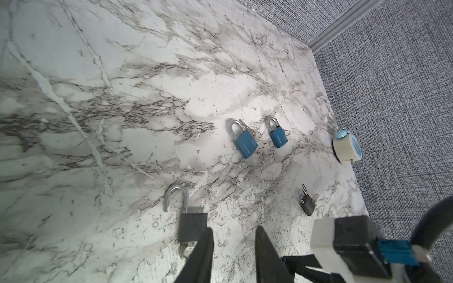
Horizontally in the camera view, the space between the small grey padlock near (192,221) and the small black padlock near (305,201) lies on which side of the small black padlock near (305,201), left or right?
a: left b: right
a: left
A robot ignoring depth compares the image sizes of the small grey padlock near (192,221) and the small black padlock near (305,201). Would it overestimate or underestimate the true size of the small grey padlock near (192,221) relative to the small black padlock near (305,201)?
a: underestimate b: overestimate
b: overestimate
Should a planner that only sees the right half of the picture be able to grasp the small black padlock near (305,201)?
a: no b: yes
b: yes
A robot ignoring depth compares the image sizes of the small black padlock near (305,201) and the small grey padlock near (192,221). Would it underestimate or overestimate the true size of the small grey padlock near (192,221) relative to the small black padlock near (305,201)?
a: underestimate b: overestimate
b: overestimate
